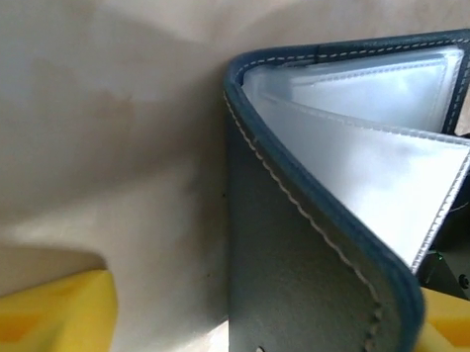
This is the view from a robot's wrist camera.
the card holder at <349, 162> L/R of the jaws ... right
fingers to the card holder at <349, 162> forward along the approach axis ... 27 mm
